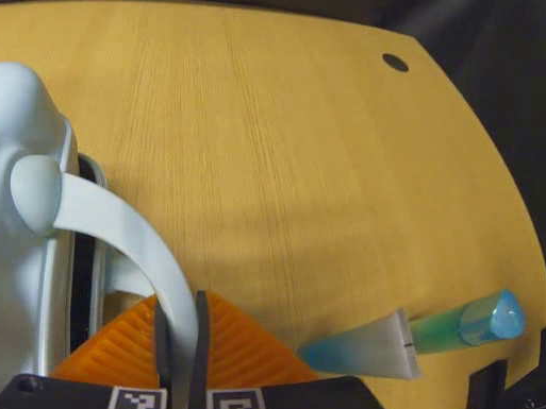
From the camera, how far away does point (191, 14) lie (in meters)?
0.46

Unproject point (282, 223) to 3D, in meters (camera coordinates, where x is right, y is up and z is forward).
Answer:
(0.009, -0.020, 0.318)

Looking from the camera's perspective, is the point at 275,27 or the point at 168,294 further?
the point at 275,27

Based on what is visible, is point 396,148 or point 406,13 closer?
point 396,148

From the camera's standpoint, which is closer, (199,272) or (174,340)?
(174,340)

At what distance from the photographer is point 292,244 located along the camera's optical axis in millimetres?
311

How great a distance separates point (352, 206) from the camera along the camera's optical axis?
0.35 m

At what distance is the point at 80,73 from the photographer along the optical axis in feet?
1.10

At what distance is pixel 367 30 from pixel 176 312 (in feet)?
2.23

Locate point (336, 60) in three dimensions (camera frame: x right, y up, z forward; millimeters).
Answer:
(112, 250, 487)

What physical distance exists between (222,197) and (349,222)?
131mm

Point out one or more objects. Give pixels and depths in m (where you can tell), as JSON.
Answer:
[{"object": "table", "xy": [276, 164], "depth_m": 0.349}, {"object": "tube", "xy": [422, 333]}]

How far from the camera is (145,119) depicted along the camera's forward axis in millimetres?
330

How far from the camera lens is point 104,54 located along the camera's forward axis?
0.36 meters

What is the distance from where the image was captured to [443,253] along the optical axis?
1.177 feet

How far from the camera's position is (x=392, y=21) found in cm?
58.3

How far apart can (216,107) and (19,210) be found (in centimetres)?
29.5

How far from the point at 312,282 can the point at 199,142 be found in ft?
0.62
